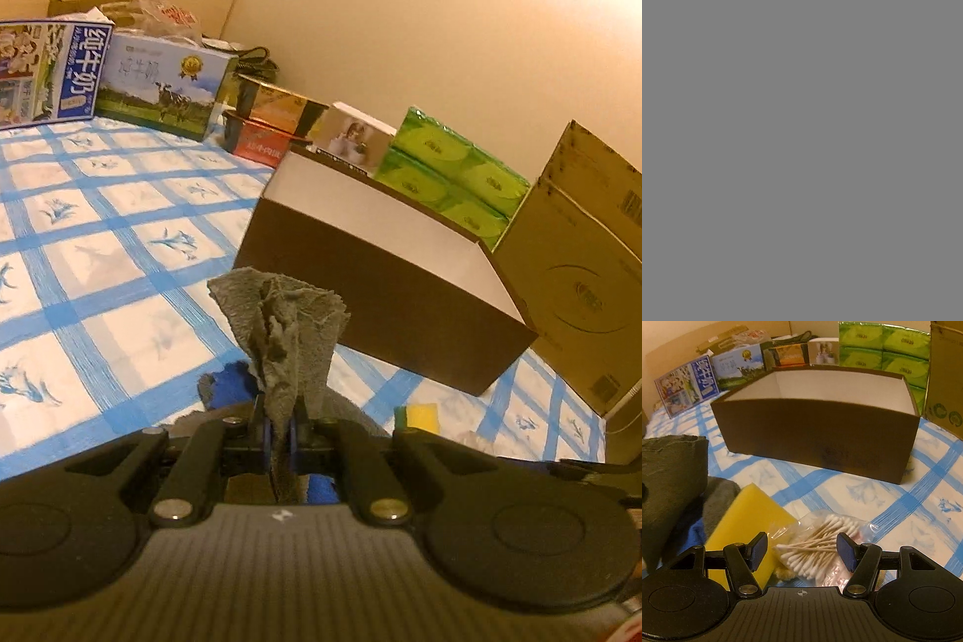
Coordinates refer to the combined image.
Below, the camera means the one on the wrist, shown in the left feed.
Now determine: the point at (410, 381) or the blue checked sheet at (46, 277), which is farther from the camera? That's the point at (410, 381).
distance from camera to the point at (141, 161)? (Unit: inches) About 20.4 in.
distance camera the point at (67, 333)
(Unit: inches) That's 9.8 in.
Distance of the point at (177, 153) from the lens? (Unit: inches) Close to 23.5 in.
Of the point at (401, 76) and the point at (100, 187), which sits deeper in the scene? The point at (401, 76) lies farther out.
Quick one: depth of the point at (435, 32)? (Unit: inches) It's about 36.6 in away.
